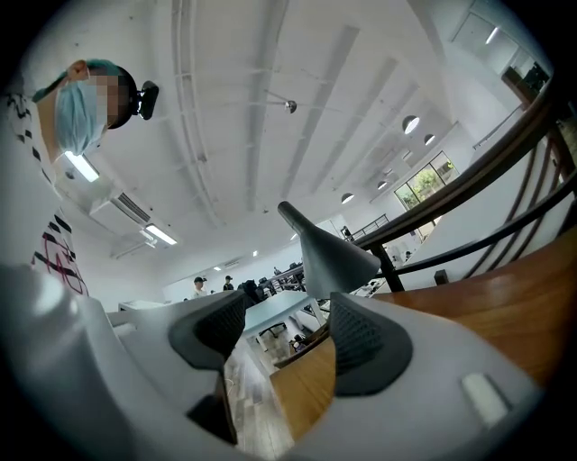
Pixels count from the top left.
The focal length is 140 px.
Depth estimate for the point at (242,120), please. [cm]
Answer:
Approx. 229.0 cm
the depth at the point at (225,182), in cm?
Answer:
Approx. 351.1 cm
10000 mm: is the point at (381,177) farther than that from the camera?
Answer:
Nope
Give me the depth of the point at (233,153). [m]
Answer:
Approx. 2.896 m
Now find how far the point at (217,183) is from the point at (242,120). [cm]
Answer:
Approx. 177.2 cm
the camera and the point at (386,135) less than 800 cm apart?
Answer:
Yep
